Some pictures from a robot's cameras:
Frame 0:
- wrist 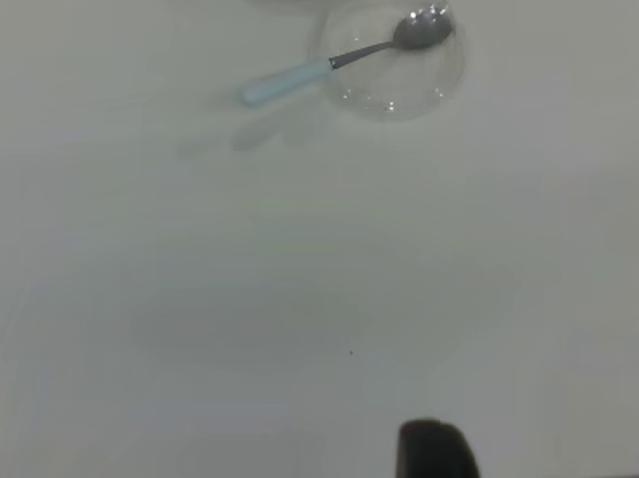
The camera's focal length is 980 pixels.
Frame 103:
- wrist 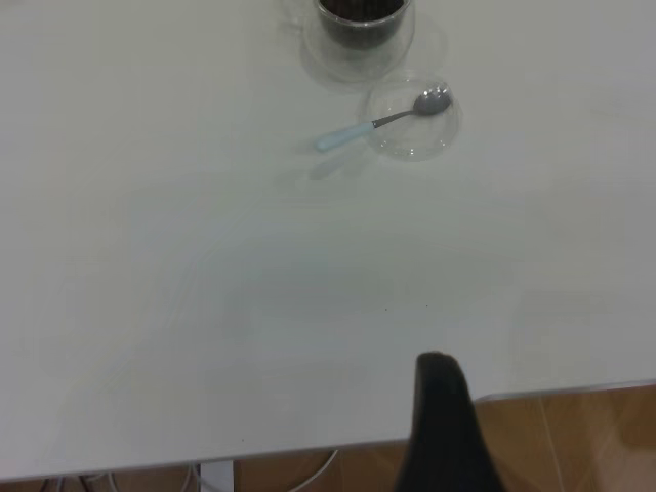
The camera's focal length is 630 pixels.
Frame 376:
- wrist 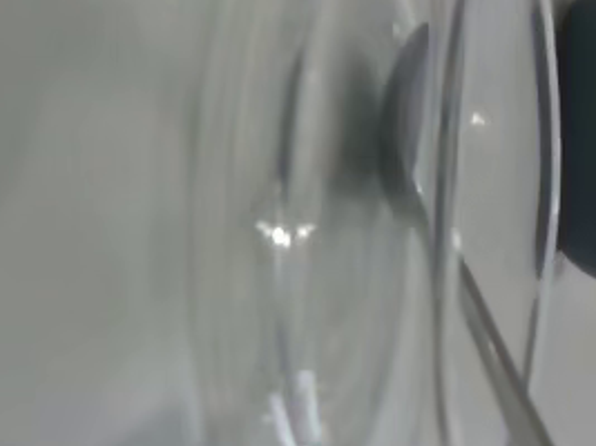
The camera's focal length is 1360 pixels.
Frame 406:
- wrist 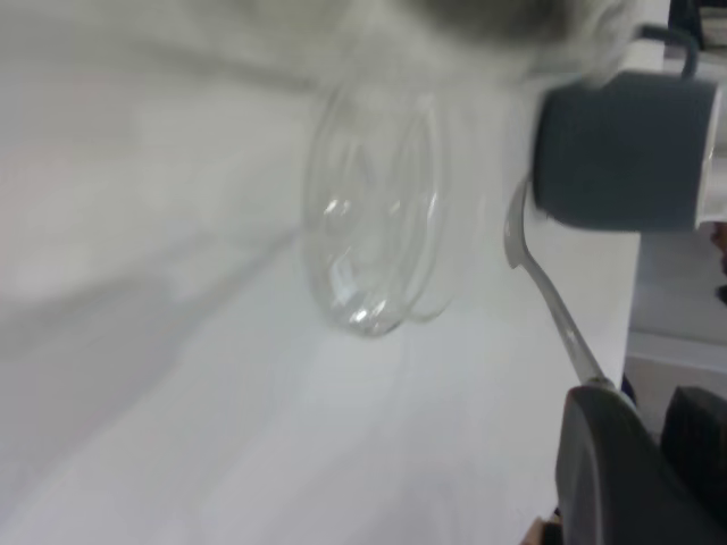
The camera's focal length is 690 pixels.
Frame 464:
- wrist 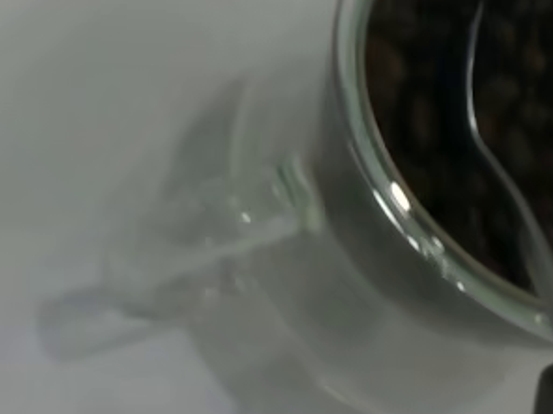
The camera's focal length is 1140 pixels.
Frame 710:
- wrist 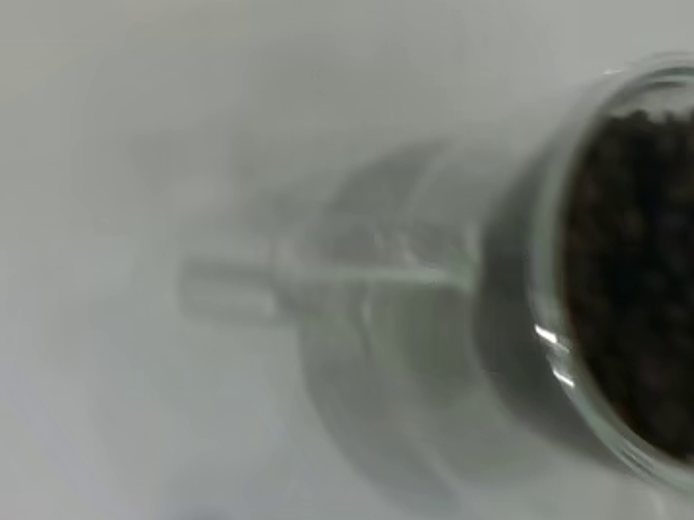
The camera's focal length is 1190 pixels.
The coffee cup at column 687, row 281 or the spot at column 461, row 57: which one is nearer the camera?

The coffee cup at column 687, row 281

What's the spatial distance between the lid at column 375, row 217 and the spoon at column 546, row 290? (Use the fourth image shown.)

10.8 inches

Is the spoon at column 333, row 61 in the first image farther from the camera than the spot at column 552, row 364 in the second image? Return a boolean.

True

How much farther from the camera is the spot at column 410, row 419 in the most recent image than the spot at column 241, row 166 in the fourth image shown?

4.1 inches

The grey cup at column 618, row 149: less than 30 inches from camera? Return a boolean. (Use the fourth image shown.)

True

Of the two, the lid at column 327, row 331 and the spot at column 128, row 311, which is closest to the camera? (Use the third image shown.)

The spot at column 128, row 311

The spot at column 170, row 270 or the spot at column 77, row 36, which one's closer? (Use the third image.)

The spot at column 77, row 36

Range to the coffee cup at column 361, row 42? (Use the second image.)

21.5 inches

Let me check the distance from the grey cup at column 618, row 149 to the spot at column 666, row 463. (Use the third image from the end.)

12.2 inches

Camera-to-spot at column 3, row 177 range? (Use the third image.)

4.7 inches

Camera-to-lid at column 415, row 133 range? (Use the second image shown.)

22.0 inches

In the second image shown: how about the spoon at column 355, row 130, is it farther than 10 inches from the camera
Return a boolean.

True

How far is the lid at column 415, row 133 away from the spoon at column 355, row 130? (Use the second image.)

2.1 inches

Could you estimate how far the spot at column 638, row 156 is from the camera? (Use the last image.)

9.3 inches

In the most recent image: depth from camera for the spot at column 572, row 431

9.4 inches

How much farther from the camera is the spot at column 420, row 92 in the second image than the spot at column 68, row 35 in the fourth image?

17.4 inches

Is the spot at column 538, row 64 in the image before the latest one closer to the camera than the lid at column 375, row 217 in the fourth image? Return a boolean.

True

